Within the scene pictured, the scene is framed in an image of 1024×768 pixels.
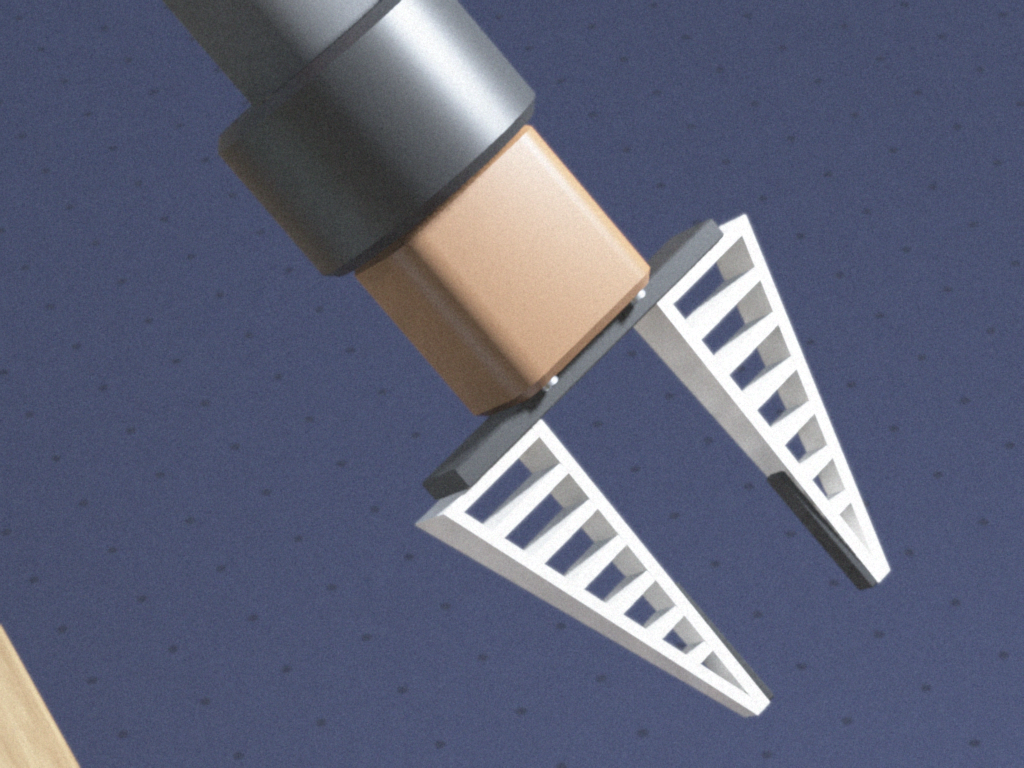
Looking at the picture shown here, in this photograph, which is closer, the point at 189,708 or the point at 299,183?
the point at 299,183

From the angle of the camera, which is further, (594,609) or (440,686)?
(440,686)

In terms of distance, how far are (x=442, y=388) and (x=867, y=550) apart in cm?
129.6

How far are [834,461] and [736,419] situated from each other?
0.03 meters

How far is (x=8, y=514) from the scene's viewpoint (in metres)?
2.08

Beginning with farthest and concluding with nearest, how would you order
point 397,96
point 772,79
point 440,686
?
point 772,79 → point 440,686 → point 397,96

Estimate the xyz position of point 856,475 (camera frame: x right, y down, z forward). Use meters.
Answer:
(0.211, 0.056, 2.040)

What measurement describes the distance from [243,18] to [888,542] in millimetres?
1241

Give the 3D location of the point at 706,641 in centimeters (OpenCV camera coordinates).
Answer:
(4.8, 6.4, 82.8)

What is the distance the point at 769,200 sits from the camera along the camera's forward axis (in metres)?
2.27

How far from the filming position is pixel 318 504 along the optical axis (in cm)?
206.5

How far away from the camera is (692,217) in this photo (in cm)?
226.4

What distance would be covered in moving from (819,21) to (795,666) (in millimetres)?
681

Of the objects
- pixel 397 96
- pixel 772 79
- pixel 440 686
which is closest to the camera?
pixel 397 96

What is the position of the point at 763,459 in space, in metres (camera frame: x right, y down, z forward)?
(0.064, 0.019, 0.852)

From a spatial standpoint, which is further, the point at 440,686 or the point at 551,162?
the point at 440,686

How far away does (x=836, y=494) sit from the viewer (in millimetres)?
856

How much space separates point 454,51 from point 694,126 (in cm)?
156.1

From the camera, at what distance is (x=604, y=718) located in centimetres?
189.6

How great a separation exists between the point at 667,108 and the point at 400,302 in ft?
5.14

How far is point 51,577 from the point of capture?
2034mm

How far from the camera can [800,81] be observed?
2.38 m

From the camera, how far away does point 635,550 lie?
2.699 feet
